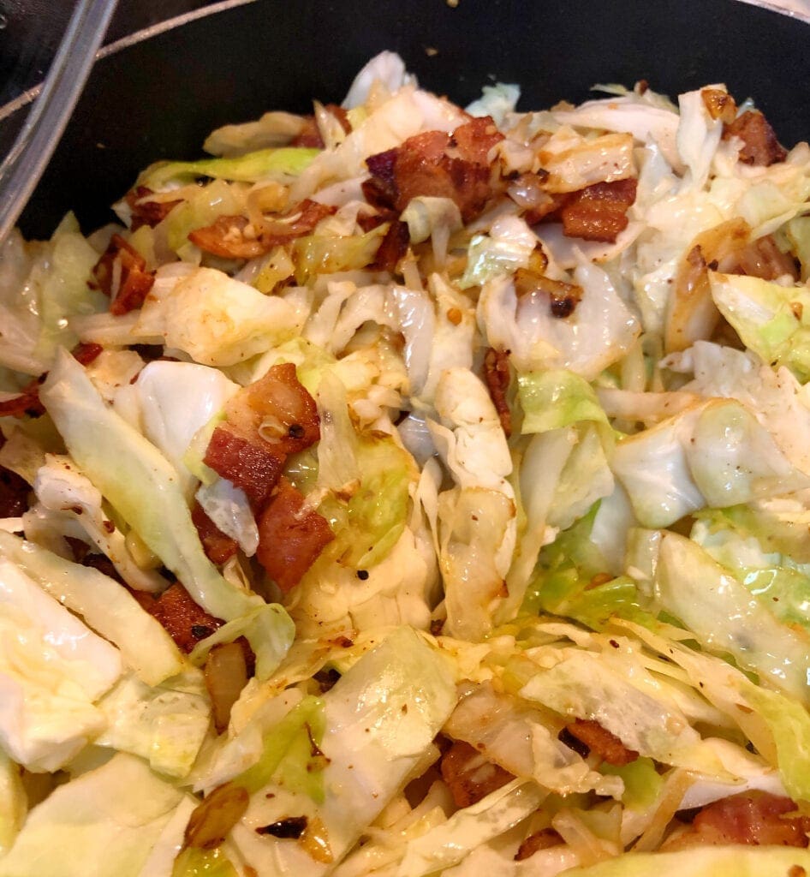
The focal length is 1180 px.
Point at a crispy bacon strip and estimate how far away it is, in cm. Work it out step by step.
Position in the image: (264, 432)
Endpoints: (234, 483), (294, 366)
Apparent span = sqrt((294 - 234)**2 + (483 - 366)**2) = 131 px
Real span ~ 3.0 cm
Distance = focal length * real span / apparent span = 1180 * 3.0 / 131 = 27.0 cm
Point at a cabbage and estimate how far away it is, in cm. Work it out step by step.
Position in the image: (156, 507)
Endpoints: (50, 372), (277, 665)
Apparent span = sqrt((277 - 50)**2 + (665 - 372)**2) = 371 px
Real span ~ 8.5 cm
Distance = focal length * real span / apparent span = 1180 * 8.5 / 371 = 27.0 cm
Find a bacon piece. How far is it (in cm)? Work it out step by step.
Position in the image: (259, 239)
Endpoints: (197, 246), (336, 209)
Apparent span = sqrt((336 - 197)**2 + (246 - 209)**2) = 144 px
Real span ~ 3.8 cm
Distance = focal length * real span / apparent span = 1180 * 3.8 / 144 = 31.1 cm
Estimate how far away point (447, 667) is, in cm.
25.7
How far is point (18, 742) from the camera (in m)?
0.242
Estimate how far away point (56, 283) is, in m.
0.315
